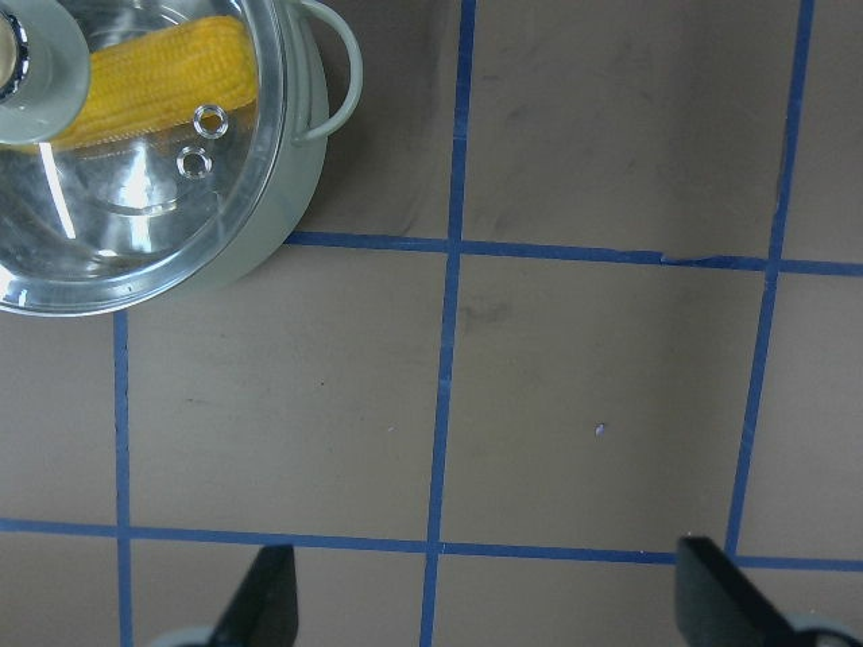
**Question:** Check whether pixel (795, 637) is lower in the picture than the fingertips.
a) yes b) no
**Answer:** a

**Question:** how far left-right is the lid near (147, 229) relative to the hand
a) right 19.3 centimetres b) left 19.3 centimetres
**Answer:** b

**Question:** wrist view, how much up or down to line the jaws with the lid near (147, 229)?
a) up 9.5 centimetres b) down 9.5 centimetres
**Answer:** a

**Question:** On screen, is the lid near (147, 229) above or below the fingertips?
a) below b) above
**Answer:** b

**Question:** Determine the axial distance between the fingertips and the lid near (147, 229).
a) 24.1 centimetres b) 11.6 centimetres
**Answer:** a

